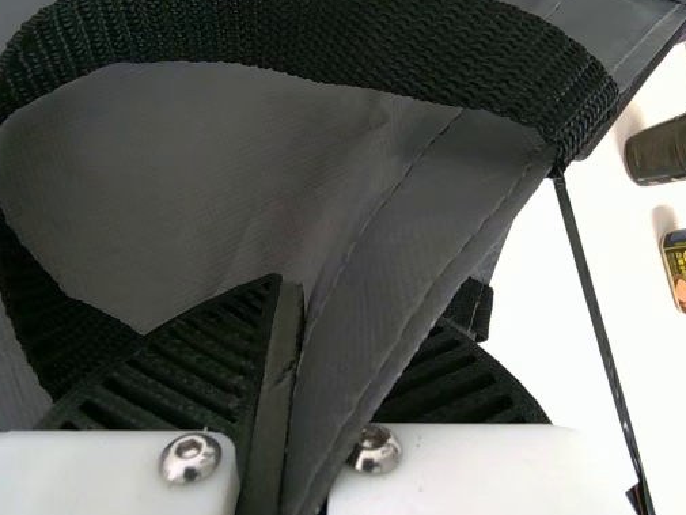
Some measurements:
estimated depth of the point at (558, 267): 50.0 cm
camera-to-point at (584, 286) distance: 51.3 cm
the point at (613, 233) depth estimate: 54.2 cm
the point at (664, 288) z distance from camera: 57.5 cm
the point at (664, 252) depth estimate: 57.3 cm
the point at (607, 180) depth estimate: 54.5 cm
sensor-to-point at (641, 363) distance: 54.2 cm
